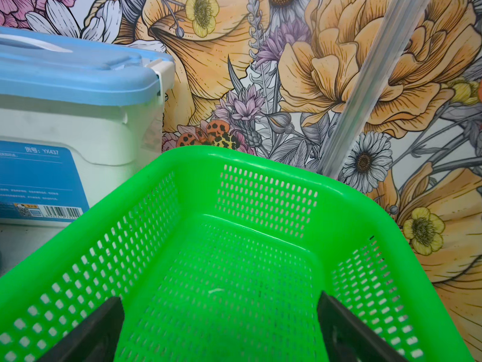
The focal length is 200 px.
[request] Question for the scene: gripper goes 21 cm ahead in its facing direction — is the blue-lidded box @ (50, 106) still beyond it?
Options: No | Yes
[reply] No
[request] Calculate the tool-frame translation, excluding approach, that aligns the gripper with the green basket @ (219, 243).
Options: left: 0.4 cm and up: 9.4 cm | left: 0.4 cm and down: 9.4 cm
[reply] left: 0.4 cm and down: 9.4 cm
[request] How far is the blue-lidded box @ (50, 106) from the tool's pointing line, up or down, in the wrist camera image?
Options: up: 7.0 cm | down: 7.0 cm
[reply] up: 7.0 cm
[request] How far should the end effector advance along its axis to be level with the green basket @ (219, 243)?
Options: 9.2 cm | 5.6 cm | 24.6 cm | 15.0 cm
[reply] 15.0 cm
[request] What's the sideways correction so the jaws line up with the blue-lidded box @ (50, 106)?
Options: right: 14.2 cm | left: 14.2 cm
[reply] left: 14.2 cm
